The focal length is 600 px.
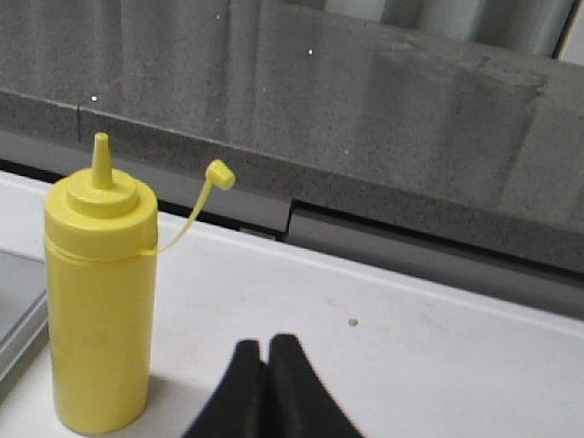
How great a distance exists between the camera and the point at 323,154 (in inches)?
22.96

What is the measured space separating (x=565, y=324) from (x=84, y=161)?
500 millimetres

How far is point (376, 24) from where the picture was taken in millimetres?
1046

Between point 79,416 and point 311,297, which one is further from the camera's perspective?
point 311,297

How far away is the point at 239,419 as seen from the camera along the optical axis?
8.3cm

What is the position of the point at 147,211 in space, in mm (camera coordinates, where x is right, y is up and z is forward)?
(-80, 4, 327)

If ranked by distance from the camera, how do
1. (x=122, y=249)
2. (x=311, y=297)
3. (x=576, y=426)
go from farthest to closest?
(x=311, y=297), (x=576, y=426), (x=122, y=249)

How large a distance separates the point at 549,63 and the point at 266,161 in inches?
25.81

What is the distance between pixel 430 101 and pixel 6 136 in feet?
1.636

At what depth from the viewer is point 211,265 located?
1.846ft

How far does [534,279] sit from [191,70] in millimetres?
443

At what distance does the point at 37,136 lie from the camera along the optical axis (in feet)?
1.988

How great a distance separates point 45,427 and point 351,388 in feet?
0.723

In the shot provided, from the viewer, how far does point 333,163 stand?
572 mm

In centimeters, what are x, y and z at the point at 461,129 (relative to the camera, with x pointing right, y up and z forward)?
(19.5, 10.3, 70.0)

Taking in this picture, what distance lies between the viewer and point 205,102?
2.098ft

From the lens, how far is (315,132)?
624 mm

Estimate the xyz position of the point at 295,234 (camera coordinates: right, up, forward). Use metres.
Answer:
(0.004, -0.016, 0.617)

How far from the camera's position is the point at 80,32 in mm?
759

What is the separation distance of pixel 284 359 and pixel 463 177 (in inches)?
20.53

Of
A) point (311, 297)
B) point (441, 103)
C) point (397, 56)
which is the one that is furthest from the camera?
point (397, 56)

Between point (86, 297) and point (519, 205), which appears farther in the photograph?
point (519, 205)

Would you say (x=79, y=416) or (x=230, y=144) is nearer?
(x=79, y=416)
